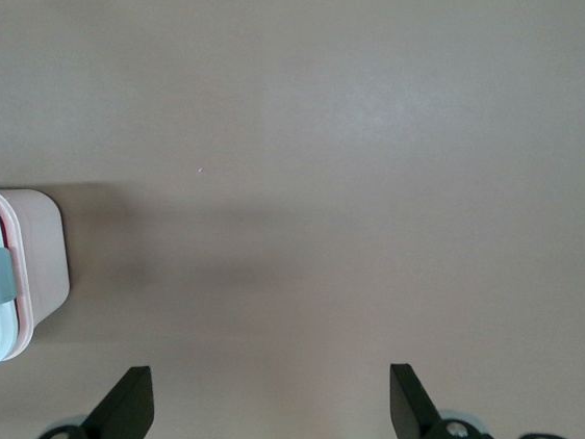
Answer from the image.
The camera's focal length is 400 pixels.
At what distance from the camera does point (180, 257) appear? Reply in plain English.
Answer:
The camera is 64.3 cm from point (180, 257).
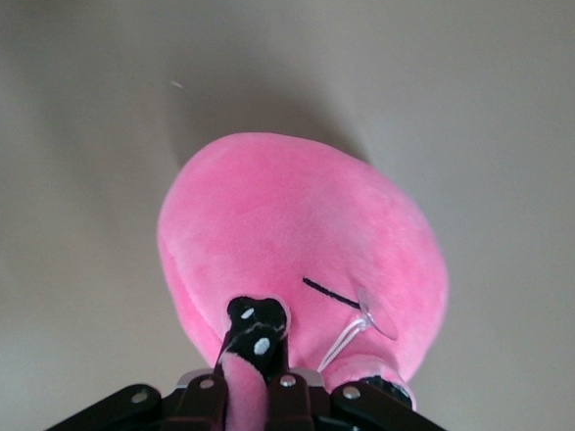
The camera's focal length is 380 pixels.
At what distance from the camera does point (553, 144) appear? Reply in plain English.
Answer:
The camera is 34.8 cm from point (553, 144).
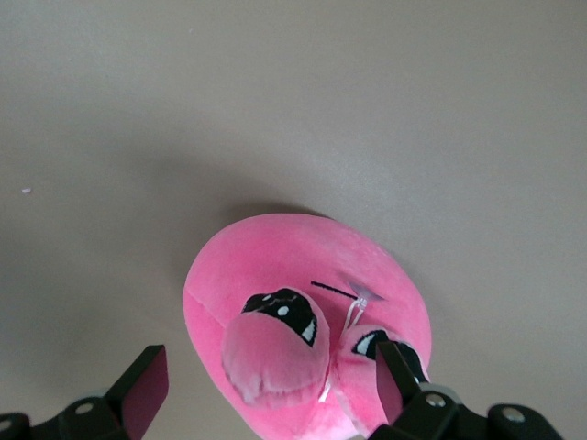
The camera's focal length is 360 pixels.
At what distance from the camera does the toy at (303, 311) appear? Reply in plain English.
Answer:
The camera is 17.3 cm from the toy at (303, 311).
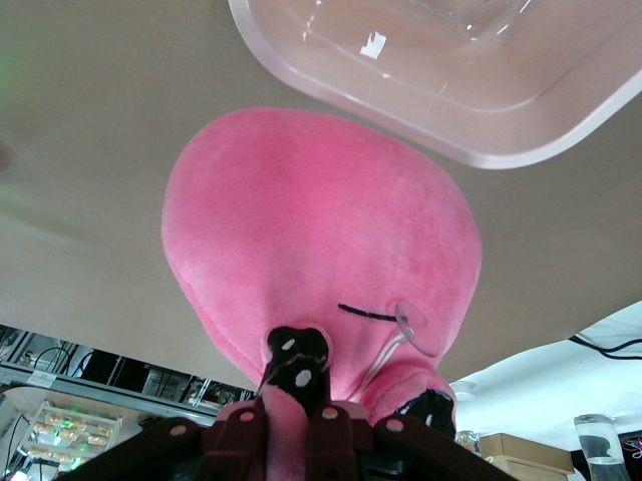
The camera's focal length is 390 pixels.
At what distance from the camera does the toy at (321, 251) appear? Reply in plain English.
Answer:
The camera is 18.9 cm from the toy at (321, 251).
